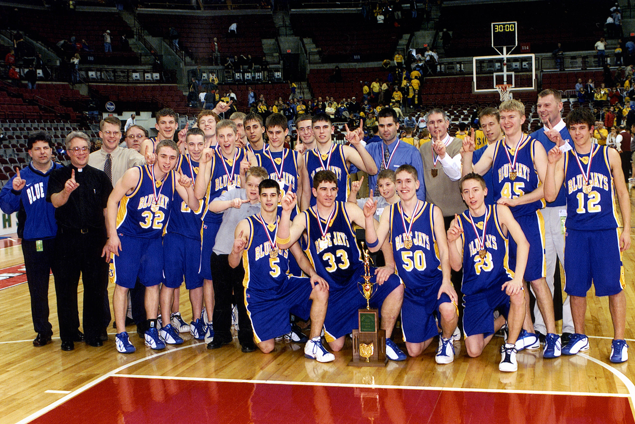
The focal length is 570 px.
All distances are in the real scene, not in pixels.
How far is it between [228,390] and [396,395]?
4.11 ft

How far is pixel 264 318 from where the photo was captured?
5132mm

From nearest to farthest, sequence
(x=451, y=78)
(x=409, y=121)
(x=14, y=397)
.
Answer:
1. (x=14, y=397)
2. (x=409, y=121)
3. (x=451, y=78)

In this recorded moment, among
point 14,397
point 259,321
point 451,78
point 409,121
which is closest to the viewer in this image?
point 14,397

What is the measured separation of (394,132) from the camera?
5.64 metres

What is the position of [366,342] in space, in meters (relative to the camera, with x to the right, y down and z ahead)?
(0.41, 1.10, 4.79)

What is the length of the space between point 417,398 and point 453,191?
2372mm

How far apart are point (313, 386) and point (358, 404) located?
499mm

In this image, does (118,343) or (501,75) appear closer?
(118,343)

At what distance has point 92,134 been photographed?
1936 cm

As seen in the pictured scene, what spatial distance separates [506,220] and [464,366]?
1256 mm

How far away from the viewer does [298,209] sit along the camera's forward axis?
549 centimetres

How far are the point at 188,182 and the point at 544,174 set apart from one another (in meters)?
3.17

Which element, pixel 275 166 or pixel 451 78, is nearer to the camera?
pixel 275 166

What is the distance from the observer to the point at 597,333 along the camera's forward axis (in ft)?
17.7

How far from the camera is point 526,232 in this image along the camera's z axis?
4.97 meters

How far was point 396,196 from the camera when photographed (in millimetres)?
5267

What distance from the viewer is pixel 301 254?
518 centimetres

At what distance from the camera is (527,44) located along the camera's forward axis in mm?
23687

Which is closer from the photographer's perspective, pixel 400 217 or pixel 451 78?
pixel 400 217

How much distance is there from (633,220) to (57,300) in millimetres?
10867

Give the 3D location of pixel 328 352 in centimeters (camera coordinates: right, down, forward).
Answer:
(10, 125, 504)

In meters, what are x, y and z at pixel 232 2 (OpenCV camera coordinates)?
(-4.32, -10.68, 29.01)
